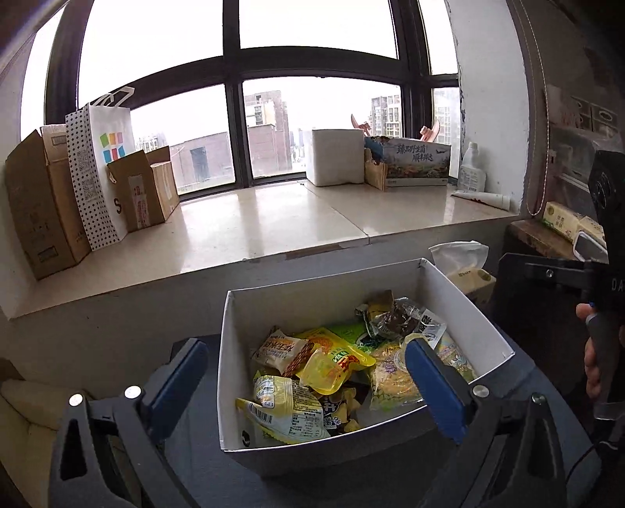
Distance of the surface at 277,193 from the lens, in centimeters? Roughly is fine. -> about 67 centimeters
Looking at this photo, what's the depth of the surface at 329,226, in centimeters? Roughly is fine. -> about 43 centimeters
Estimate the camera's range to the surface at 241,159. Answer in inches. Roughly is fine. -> about 30 inches
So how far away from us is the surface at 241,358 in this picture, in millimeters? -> about 288 millimeters
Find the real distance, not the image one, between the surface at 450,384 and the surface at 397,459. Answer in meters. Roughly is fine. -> about 0.22 meters
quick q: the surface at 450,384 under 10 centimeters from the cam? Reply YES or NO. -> YES
